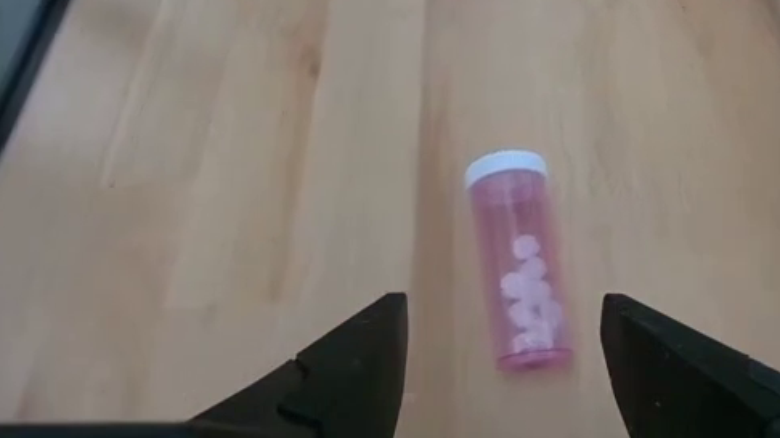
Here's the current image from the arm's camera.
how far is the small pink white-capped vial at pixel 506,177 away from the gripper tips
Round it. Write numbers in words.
Six centimetres
